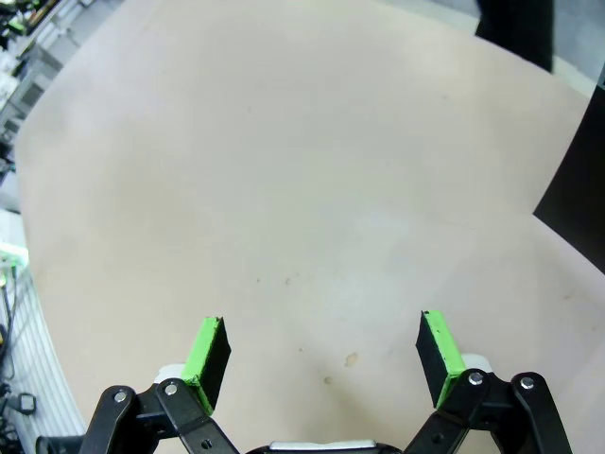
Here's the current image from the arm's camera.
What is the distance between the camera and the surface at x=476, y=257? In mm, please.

228 mm

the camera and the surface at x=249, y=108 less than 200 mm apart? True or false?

False

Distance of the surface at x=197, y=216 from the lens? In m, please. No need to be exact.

0.33 m

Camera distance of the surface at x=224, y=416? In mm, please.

254 mm

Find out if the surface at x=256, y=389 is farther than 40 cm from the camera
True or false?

False

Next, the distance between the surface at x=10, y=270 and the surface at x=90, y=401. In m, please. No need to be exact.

0.59 m

